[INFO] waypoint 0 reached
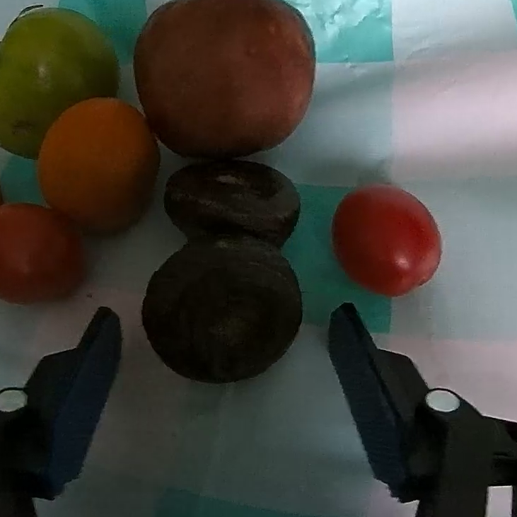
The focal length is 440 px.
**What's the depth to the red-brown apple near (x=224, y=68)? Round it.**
Roughly 0.12 meters.

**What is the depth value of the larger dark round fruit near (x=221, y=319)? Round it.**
0.10 meters.

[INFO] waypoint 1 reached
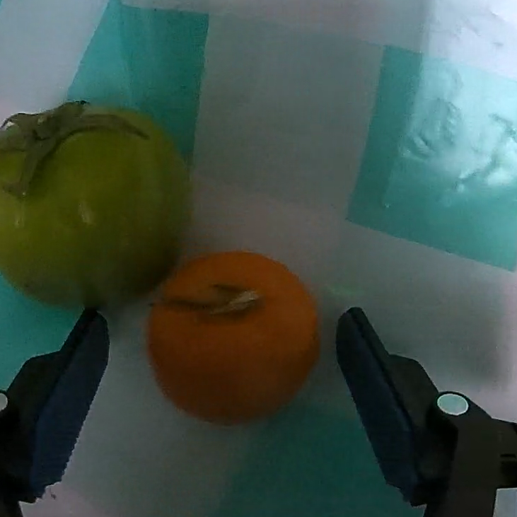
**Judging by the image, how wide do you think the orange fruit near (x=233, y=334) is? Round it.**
About 0.04 meters, judging by the image.

